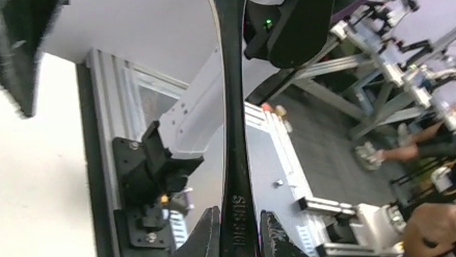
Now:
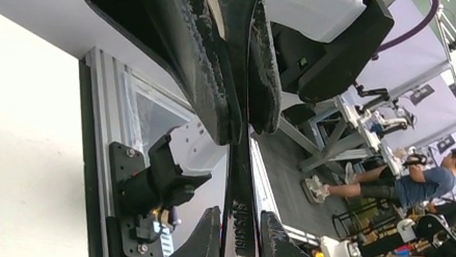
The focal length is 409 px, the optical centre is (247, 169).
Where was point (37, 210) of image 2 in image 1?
[40, 212]
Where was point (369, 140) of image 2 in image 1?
[418, 98]
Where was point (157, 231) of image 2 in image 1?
[166, 218]
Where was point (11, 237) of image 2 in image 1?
[15, 240]
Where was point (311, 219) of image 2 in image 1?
[366, 187]
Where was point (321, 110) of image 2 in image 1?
[364, 74]
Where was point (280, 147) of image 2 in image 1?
[326, 117]
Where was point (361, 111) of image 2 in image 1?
[404, 68]
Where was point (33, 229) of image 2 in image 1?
[36, 230]
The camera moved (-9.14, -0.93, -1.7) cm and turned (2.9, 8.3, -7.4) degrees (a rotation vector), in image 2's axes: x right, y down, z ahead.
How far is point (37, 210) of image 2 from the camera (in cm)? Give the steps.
Match in image 1: (40, 212)
Lens distortion: small
With the camera's turn undone = (40, 212) rotated by (-2.9, -8.3, 7.4) degrees = (-48, 204)
Disparity in x = -48 - 37 = -85 px
Pixels from centre = -48 - 247 = -295 px
Depth = (focal length * move right - pixels from centre * move ahead) / disparity = (409 * (-9.14) - (-295) * (-1.7)) / (-85) = (-3738.26 - 501.5) / (-85) = -4239.76 / (-85) = 49.9 cm
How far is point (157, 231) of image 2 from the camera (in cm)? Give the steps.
Match in image 1: (166, 218)
Lens distortion: small
With the camera's turn undone = (166, 218) rotated by (-2.9, -8.3, 7.4) degrees = (94, 226)
Disparity in x = 94 - 157 = -63 px
Pixels from centre = 94 - 247 = -153 px
Depth = (focal length * move right - pixels from centre * move ahead) / disparity = (409 * (-9.14) - (-153) * (-1.7)) / (-63) = (-3738.26 - 260.1) / (-63) = -3998.36 / (-63) = 63.5 cm
